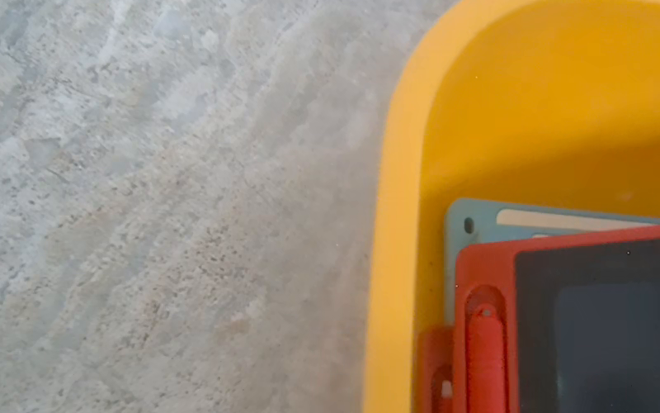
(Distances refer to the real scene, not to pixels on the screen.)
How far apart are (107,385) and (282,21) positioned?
0.124 meters

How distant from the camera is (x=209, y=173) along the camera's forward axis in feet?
0.587

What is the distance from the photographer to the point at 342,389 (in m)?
0.158

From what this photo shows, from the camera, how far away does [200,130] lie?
184 mm

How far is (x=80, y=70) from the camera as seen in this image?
18.8cm

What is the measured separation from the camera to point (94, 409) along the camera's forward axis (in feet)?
0.497

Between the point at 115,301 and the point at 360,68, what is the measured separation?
106 millimetres

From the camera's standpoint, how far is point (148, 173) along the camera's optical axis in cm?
17.7

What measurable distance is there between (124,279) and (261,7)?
3.89 inches

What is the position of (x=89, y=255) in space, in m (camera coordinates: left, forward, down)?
(0.068, 0.166, 0.014)

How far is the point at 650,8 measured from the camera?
12.4cm

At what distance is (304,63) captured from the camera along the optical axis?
19.6 centimetres

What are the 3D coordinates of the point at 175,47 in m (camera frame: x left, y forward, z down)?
(0.049, 0.194, -0.048)

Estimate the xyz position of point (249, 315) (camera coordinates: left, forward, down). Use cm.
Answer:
(2.3, 16.3, 3.1)

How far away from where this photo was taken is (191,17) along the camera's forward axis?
198mm

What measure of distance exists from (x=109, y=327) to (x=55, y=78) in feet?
0.252
